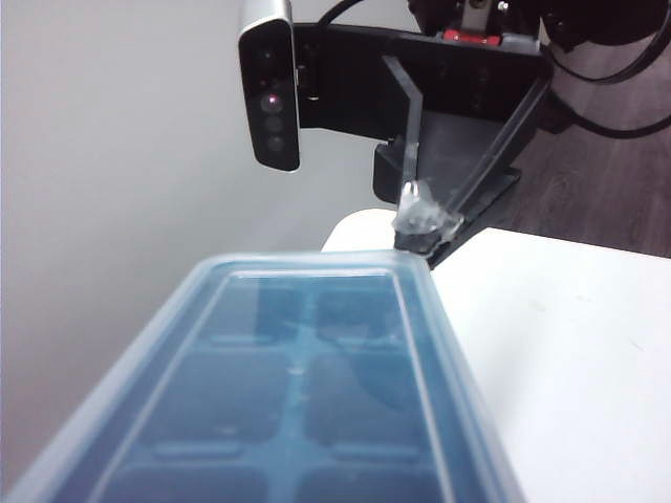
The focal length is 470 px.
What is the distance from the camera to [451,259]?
0.533 m

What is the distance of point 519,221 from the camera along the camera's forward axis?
153.9 cm

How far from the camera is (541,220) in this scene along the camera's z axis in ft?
5.006

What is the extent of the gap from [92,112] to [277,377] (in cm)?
57.4

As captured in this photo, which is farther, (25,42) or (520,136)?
(25,42)

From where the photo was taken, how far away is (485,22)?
171 millimetres

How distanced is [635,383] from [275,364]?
36.0 cm

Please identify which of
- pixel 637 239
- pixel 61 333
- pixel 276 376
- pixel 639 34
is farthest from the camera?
pixel 637 239

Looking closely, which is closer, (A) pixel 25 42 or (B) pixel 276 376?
(B) pixel 276 376

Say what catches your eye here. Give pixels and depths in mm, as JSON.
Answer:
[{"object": "ice cube tray", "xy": [294, 410], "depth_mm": 126}, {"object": "lid", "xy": [304, 368], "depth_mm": 135}]

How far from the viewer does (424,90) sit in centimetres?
17.8

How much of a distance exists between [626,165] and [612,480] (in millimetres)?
1636

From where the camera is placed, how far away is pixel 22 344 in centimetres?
57.6

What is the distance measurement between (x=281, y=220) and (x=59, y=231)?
436mm

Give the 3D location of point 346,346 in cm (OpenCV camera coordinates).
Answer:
(0.1, 2.7, 13.8)

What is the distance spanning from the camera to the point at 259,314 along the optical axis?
0.491ft

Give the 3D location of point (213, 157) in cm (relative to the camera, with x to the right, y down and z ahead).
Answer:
(-21.1, -15.3, 76.7)

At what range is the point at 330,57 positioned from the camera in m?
0.199
